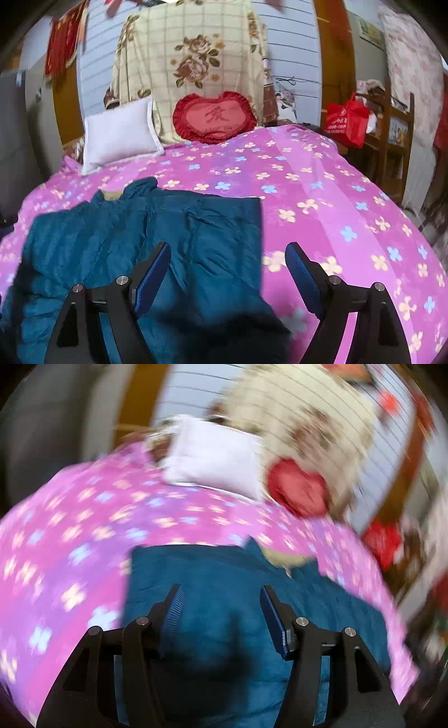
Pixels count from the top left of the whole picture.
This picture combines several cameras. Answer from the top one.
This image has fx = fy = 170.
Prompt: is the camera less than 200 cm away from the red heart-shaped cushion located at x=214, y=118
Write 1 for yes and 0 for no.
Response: 1

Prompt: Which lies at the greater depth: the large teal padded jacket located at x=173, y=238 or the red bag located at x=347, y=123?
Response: The red bag

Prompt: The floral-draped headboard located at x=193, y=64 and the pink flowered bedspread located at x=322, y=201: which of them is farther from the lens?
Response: The floral-draped headboard

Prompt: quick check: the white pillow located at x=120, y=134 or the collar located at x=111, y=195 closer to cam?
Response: The collar

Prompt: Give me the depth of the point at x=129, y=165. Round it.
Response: 60 cm

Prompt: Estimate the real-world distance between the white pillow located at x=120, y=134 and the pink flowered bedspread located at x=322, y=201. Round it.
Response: 82 cm

